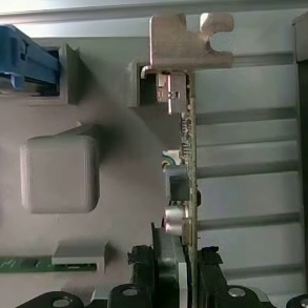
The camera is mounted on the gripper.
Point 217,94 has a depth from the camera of three hundred one millimetres.
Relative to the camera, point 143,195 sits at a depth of three hundred three millimetres.
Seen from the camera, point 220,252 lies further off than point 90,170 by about one hundred fifty-eight millimetres.
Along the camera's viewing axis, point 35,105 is two hundred seventy-eight millimetres out.
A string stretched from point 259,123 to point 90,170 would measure one hundred eighty-one millimetres.
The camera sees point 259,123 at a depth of three hundred five millimetres.
